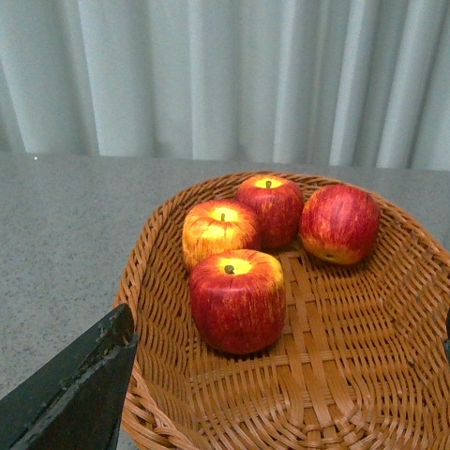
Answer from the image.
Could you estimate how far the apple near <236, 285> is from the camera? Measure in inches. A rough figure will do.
9
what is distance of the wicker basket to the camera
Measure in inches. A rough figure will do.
10
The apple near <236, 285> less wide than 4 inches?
yes
